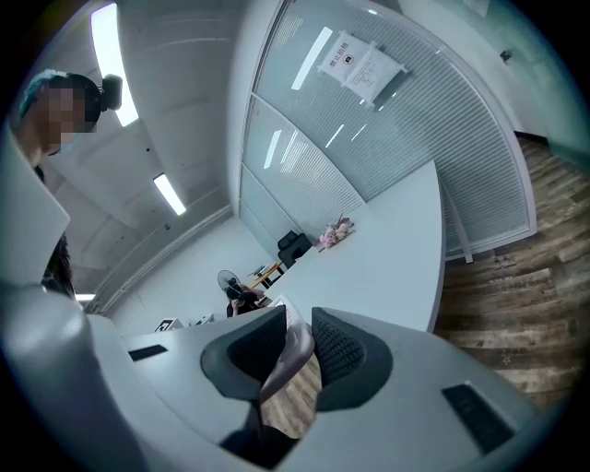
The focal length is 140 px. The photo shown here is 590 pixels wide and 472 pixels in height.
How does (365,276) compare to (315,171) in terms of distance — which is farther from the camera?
(315,171)

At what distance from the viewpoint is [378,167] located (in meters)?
0.885

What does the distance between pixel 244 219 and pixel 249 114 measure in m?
2.807

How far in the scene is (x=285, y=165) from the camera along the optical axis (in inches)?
60.17

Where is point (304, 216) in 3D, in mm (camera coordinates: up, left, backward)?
(302, -96, -1850)

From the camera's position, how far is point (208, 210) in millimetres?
3877

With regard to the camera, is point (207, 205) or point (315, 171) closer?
point (315, 171)

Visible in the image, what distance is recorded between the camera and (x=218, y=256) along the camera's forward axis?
3754 mm

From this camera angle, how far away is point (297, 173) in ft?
4.867

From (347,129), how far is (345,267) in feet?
3.386

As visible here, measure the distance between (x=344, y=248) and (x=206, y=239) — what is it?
4.332m

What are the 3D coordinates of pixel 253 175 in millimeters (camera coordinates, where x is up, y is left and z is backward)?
(1036, 730, -2117)

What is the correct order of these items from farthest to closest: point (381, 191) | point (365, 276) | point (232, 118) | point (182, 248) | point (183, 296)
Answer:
point (182, 248)
point (183, 296)
point (232, 118)
point (381, 191)
point (365, 276)

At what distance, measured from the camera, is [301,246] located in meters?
1.918

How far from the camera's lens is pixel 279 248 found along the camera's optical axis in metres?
2.134

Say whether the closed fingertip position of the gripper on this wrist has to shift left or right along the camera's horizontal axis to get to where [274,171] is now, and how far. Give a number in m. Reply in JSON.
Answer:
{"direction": "left", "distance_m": 0.298}

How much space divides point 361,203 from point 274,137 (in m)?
1.193

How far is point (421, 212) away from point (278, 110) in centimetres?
152.2

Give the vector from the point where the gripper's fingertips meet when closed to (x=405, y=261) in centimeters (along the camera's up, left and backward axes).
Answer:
(0.6, -22.8, -13.7)

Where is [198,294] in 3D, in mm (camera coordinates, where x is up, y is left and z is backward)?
(-1576, 2788, -3301)

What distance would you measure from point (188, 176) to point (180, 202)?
1.032 meters

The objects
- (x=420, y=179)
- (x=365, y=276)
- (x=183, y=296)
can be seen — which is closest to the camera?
(x=365, y=276)

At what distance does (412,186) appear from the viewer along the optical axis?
53.4cm

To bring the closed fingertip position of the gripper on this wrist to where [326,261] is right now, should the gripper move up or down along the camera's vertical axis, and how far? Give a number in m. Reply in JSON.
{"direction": "down", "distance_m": 0.050}

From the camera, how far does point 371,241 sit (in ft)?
1.482

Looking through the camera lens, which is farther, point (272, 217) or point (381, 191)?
point (272, 217)

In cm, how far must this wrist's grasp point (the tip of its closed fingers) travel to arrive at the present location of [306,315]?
29.3
